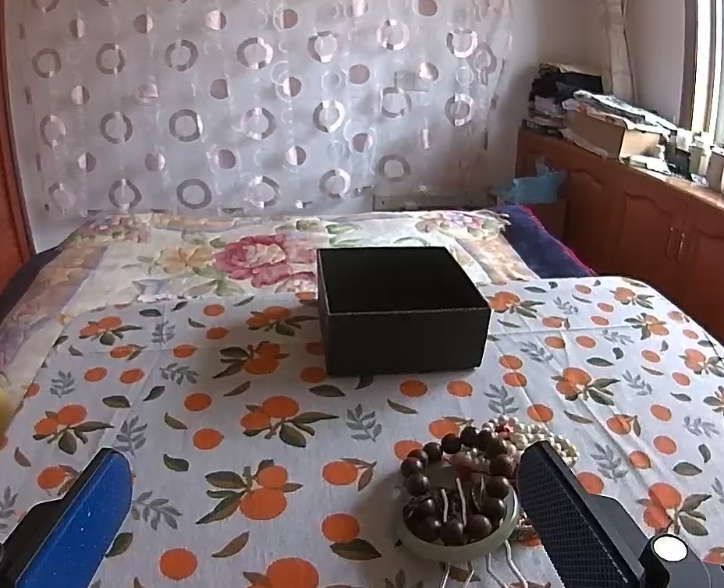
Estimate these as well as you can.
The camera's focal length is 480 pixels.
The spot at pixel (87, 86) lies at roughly 5.7 feet from the camera.
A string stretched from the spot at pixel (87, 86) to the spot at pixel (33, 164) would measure 1.5 feet.
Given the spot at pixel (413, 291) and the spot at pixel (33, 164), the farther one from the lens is the spot at pixel (33, 164).
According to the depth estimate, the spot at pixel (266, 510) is 0.8 feet from the camera.
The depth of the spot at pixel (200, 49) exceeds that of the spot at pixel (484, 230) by 1.1 feet.
